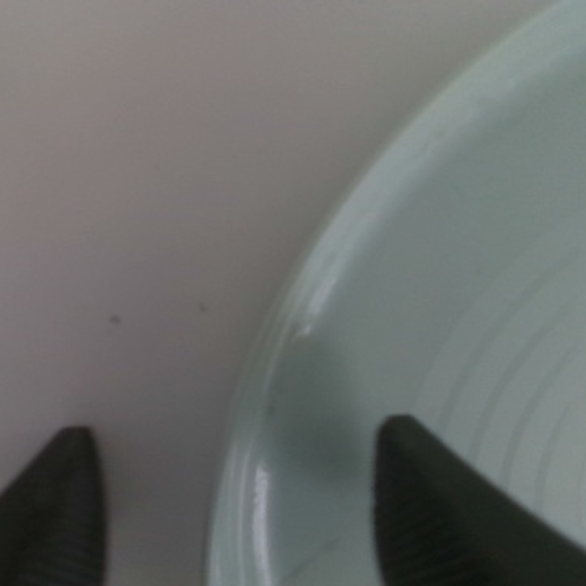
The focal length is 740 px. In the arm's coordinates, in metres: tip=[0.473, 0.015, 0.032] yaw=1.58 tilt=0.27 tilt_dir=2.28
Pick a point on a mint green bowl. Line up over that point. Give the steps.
Mint green bowl: at (546, 293)
Going straight down, the gripper lands at: (239, 477)
Gap right in the picture ≈ 0.055 m
Gap up in the picture ≈ 0.027 m
Picture right, in the arm's axes = (cos(yaw), sin(yaw)) = (cos(1.58), sin(1.58)) = (-0.009, 1.000)
Picture up, in the arm's axes = (-sin(yaw), cos(yaw)) = (-1.000, -0.009)
Move = gap right * picture right + gap up * picture up = 0.055 * (-0.009, 1.000) + 0.027 * (-1.000, -0.009) = (-0.027, 0.055) m
Target = tip + move = (0.473, 0.015) + (-0.027, 0.055) = (0.446, 0.070) m
Distance to move = sqrt((-0.027)^2 + 0.055^2) = 0.061 m
Already lined up (within 0.02 m)? 0.061 >= 0.02, so no
